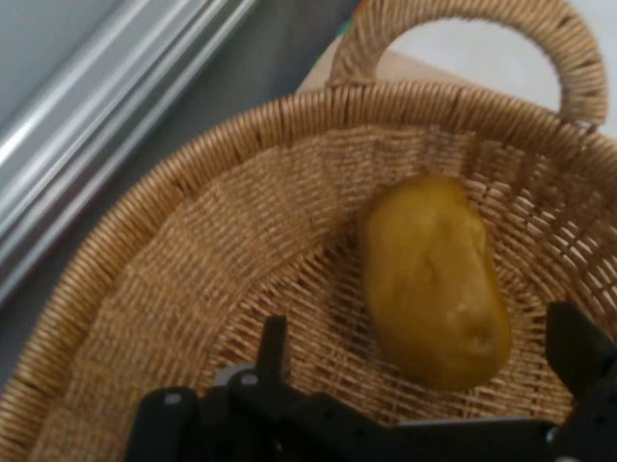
> In three-dimensional space, how far apart are the spot at (483, 225) and the potato at (434, 279)? Round it. Say it as you would aloud.
Three centimetres
> In three-dimensional space, how far apart are the spot at (501, 131) and the spot at (472, 354)? Round it. Say it as you would aloud.
Ten centimetres
> In three-dimensional space, how far apart are the spot at (233, 21) and the spot at (522, 76)? Round it. Say it as you would aloud.
Nineteen centimetres
